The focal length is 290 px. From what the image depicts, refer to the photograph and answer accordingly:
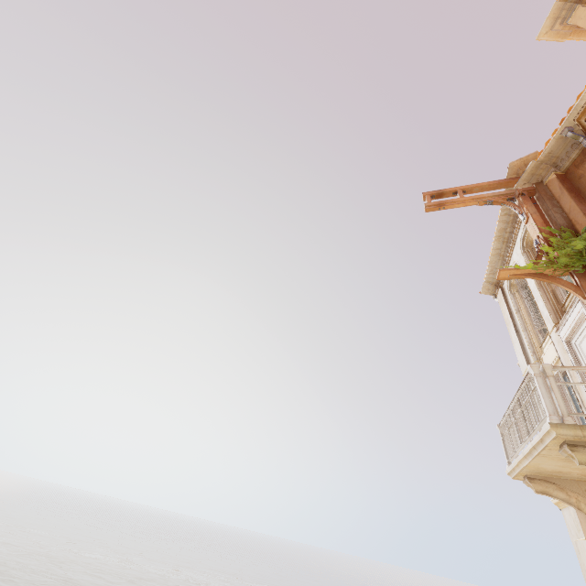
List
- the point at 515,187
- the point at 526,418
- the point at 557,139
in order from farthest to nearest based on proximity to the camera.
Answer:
the point at 515,187 → the point at 557,139 → the point at 526,418

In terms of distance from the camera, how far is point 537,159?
28.6 feet

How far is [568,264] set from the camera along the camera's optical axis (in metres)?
6.75

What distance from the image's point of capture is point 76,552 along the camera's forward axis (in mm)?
65250

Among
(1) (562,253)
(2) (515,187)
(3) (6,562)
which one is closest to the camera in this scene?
(1) (562,253)

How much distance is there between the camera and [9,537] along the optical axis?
63906mm

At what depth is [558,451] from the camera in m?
5.10

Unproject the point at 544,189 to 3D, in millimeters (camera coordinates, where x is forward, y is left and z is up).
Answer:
(8773, -7526, 3084)

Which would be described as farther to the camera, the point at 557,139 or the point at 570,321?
the point at 557,139

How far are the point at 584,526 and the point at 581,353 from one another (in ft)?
14.5

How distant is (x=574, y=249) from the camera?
6.95 metres

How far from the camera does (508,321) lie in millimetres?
12031

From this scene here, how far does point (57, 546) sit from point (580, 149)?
105m

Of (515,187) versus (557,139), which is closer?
(557,139)

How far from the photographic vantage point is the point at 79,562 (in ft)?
188

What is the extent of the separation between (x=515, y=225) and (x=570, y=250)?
14.0 feet

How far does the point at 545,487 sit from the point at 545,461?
4.24 ft

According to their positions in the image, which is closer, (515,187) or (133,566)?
(515,187)

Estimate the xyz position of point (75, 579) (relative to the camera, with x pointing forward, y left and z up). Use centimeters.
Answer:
(4678, 3472, -4568)

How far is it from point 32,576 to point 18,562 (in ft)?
28.4

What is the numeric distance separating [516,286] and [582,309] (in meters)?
5.12

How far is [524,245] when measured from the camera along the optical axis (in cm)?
1052

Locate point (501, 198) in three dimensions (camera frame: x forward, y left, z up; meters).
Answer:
(9.26, -6.58, 2.99)
